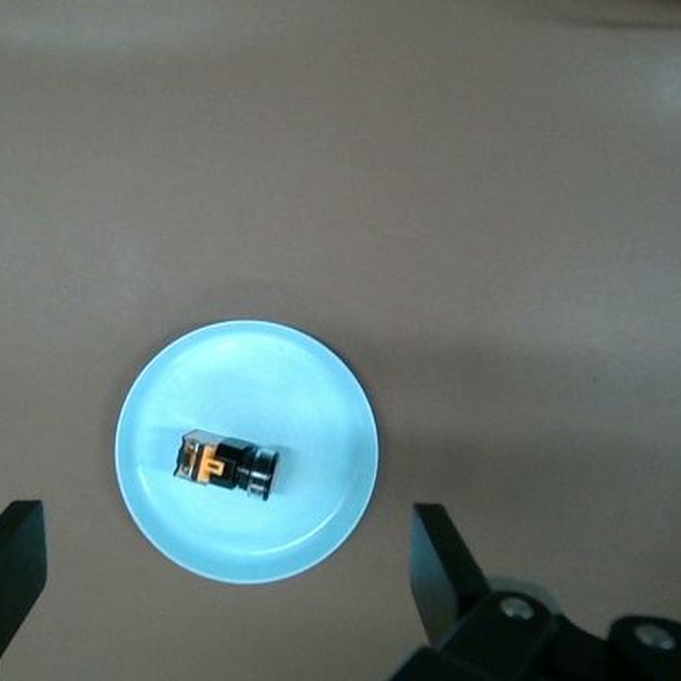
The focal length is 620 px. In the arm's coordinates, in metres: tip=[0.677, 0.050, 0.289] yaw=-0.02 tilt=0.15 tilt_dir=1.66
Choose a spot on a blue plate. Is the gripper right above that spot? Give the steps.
Blue plate: pixel (256, 383)
Spot straight below the gripper: (260, 411)
Error right in the image: about -0.002 m
Error up in the image: about 0.021 m
Image right, in the arm's axes = (cos(yaw), sin(yaw)) = (cos(-0.02), sin(-0.02)) = (1.000, -0.020)
Image up, in the arm's axes = (-sin(yaw), cos(yaw)) = (0.020, 1.000)
Move = error right * image right + error up * image up = -0.002 * (1.000, -0.020) + 0.021 * (0.020, 1.000) = (-0.002, 0.021) m
Target = tip + move = (0.677, 0.050) + (-0.002, 0.021) = (0.675, 0.071) m
Length of the move = sqrt((-0.002)^2 + 0.021^2) = 0.021 m
Lined up (within 0.02 m)? 0.021 >= 0.02, so no
